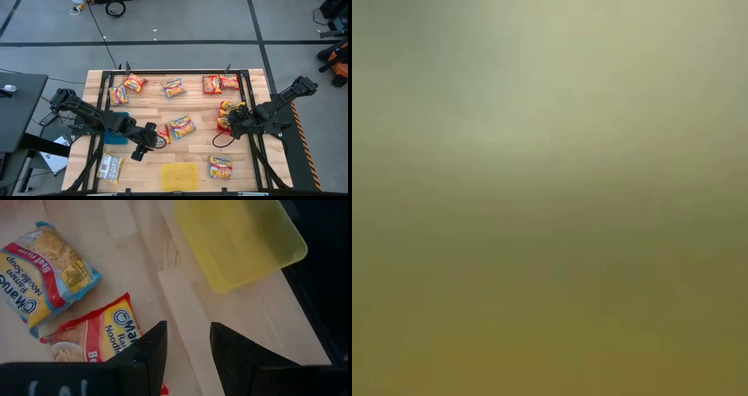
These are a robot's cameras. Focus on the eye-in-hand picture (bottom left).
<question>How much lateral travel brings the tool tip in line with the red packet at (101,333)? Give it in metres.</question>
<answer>Left: 0.101 metres</answer>
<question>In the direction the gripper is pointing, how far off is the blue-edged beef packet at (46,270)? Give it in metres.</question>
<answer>Approx. 0.136 metres</answer>
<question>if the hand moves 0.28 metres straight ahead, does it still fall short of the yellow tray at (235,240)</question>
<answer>No</answer>
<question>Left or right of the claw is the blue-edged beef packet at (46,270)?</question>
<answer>Left</answer>
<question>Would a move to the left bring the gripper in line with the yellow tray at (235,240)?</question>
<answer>No</answer>
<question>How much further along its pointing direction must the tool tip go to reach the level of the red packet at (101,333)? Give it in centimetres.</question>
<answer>Approx. 9.0 centimetres</answer>
